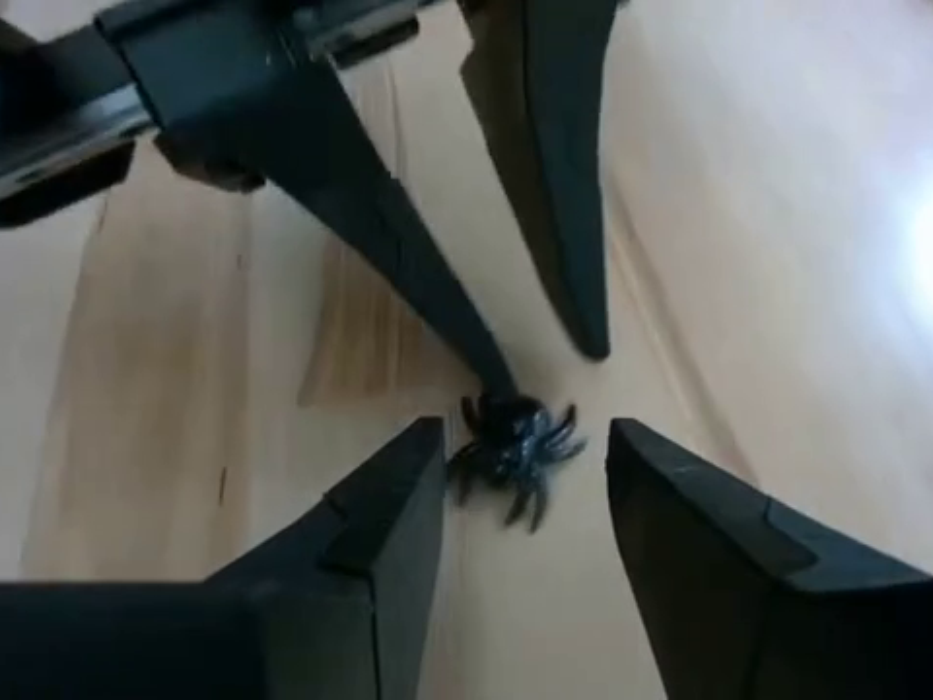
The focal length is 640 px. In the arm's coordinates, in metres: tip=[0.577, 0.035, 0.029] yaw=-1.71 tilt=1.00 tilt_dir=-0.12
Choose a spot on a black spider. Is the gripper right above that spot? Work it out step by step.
Black spider: pixel (519, 446)
Where the gripper would land: (533, 509)
Error right in the image ≈ -0.003 m
Error up in the image ≈ 0.013 m
Image right, in the arm's axes = (cos(yaw), sin(yaw)) = (cos(-1.71), sin(-1.71)) = (-0.139, -0.990)
Image up, in the arm's axes = (-sin(yaw), cos(yaw)) = (0.990, -0.139)
Move = error right · image right + error up · image up = -0.003 · (-0.139, -0.990) + 0.013 · (0.990, -0.139) = (0.013, 0.001) m
Goal = tip + move = (0.577, 0.035) + (0.013, 0.001) = (0.590, 0.036) m
Length of the move = √(0.013² + 0.001²) = 0.013 m
Lined up (within 0.02 m)? 0.013 < 0.02, so yes
